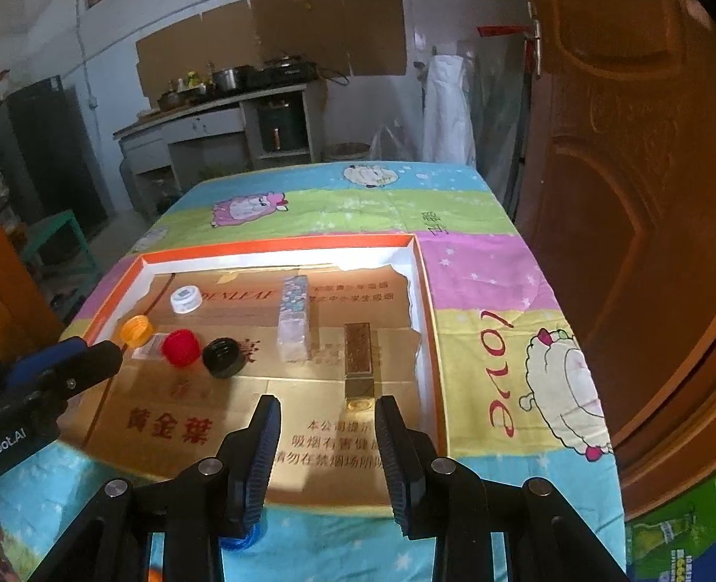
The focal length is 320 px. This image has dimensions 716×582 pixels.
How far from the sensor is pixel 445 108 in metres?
1.147

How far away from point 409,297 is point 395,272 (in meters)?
0.035

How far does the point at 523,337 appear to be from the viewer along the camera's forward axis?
23.9 cm

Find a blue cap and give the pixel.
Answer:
(239, 543)

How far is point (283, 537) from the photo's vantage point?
13.5 cm

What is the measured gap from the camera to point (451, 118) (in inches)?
45.90

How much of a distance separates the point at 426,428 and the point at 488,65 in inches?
80.48

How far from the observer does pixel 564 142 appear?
630 mm

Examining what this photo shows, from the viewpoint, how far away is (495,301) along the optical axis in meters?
0.272

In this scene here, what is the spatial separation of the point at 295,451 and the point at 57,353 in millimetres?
164

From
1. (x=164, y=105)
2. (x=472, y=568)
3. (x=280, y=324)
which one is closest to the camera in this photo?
(x=472, y=568)

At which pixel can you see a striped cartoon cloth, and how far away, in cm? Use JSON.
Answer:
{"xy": [494, 328], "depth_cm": 24.7}

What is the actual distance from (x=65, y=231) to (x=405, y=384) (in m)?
2.820

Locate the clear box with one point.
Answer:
(295, 318)

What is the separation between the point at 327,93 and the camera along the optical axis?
1.714 m

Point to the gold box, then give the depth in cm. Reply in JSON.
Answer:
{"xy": [358, 360], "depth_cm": 20.4}

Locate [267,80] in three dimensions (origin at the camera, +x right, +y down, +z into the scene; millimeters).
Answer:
(-404, -1024, 1281)

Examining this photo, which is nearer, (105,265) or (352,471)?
(352,471)

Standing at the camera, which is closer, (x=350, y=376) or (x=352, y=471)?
(x=352, y=471)

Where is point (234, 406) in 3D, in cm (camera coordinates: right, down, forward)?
(-8.3, 7.7, 19.9)

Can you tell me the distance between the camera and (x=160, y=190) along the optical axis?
1.752 meters
